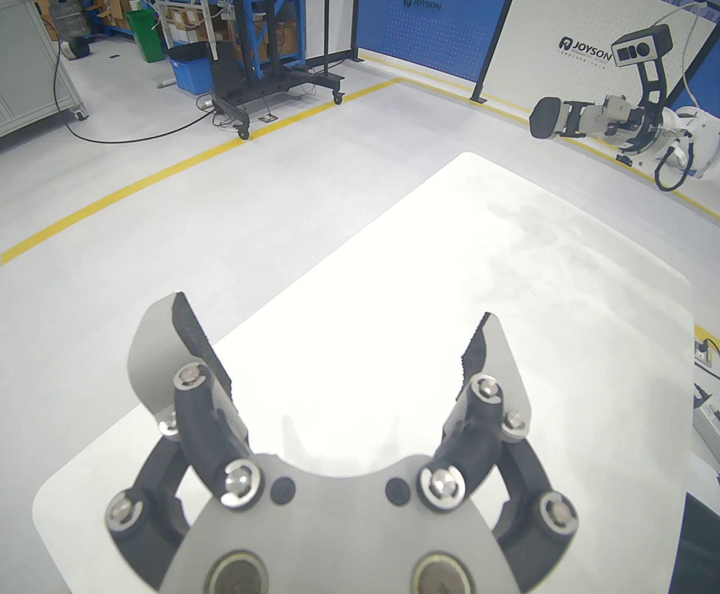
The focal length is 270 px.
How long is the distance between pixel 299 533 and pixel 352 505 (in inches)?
0.47

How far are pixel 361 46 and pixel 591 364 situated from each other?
3998mm

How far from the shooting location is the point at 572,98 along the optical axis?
2064 millimetres

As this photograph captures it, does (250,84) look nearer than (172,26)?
Yes

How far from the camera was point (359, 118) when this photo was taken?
2122 mm

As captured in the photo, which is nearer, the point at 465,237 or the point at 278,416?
the point at 278,416

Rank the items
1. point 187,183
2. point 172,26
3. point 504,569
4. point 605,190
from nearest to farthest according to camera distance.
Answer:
point 504,569
point 187,183
point 605,190
point 172,26

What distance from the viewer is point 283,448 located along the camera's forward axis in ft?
0.931

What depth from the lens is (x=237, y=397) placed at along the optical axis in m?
0.308

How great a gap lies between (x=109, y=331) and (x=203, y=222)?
25.75 inches

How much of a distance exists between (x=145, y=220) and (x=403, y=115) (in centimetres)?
210.5

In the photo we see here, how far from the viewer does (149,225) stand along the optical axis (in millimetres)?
1312

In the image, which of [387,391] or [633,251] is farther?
[633,251]

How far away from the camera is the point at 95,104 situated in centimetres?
210.4

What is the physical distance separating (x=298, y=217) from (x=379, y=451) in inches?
51.15

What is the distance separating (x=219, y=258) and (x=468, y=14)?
3010 mm

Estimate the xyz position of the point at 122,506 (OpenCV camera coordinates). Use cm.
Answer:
(-5.6, 5.2, 6.3)

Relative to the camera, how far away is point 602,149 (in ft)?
7.047

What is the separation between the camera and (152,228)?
1.305 metres

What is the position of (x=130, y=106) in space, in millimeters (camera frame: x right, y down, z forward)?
(-1770, -1624, 2077)

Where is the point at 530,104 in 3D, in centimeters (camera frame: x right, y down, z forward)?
(170.7, -180.5, 231.3)

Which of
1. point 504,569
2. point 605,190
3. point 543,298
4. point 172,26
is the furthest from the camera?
point 172,26

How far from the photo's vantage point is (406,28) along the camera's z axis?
8.353 feet
